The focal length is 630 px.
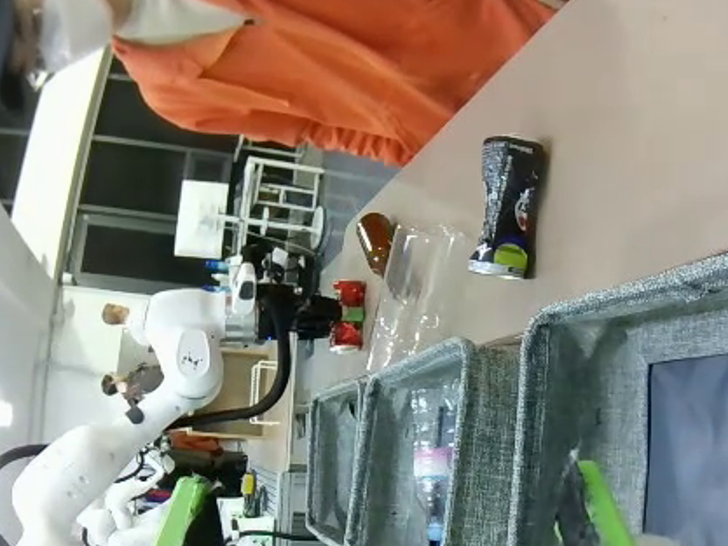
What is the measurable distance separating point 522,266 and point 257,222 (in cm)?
468.0

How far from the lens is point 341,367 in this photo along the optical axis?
1183mm

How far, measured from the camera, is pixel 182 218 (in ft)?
16.82

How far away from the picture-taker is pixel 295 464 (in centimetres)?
222.4

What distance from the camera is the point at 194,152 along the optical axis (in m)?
5.81

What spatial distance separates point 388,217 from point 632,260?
1.960 ft

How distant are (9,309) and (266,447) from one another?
2780mm

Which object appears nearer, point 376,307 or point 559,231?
point 559,231

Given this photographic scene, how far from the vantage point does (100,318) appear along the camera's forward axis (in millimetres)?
5321

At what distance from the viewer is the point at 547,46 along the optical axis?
1.896 ft

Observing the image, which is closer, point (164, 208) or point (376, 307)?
point (376, 307)

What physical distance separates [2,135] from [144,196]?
4.774ft

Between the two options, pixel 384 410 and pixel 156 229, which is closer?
pixel 384 410

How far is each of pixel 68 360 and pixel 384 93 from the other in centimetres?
510.5

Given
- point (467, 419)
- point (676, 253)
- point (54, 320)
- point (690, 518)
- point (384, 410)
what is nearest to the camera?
point (690, 518)

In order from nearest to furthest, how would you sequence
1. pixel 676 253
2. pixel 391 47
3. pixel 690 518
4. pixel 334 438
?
pixel 690 518
pixel 676 253
pixel 391 47
pixel 334 438

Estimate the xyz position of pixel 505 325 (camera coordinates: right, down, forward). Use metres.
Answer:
(0.137, 0.050, 0.605)

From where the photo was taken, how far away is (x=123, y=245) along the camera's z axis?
5.50m

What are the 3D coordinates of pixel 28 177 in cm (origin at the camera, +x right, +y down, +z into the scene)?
(-298.7, -89.4, 509.0)

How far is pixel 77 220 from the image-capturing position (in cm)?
541.2

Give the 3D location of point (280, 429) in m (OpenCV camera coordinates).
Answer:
(-0.326, 0.605, 2.388)

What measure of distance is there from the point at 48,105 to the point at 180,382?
536.7cm

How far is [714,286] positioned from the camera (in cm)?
26.9
